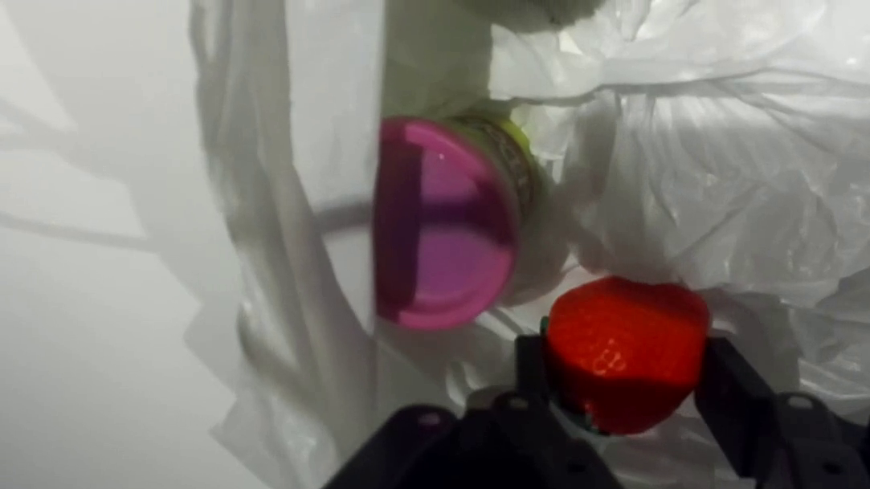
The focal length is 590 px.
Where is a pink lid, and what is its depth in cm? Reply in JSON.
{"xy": [444, 219], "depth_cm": 12.7}
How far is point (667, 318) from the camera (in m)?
0.145
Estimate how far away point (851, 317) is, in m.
0.162
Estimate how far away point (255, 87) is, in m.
0.101
